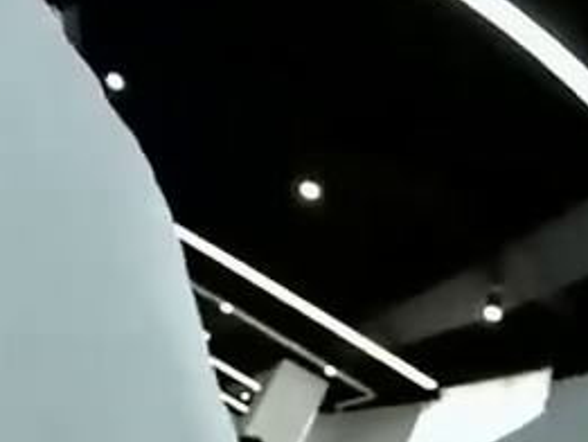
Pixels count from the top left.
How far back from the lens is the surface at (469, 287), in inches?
133.1 in

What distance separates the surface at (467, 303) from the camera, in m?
3.548 m

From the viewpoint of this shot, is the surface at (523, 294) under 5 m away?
yes

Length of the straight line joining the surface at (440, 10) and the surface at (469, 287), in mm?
2096 mm

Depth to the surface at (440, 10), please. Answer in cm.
199.9 cm

